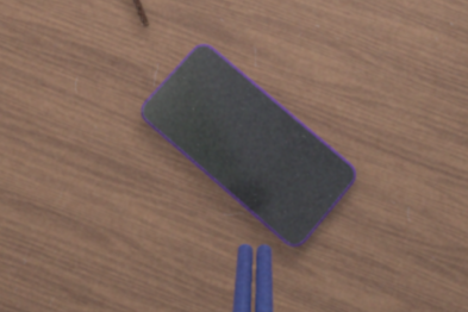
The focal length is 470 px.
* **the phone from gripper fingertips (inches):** 8
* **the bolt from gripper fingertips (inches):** 10
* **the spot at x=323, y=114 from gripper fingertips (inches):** 9
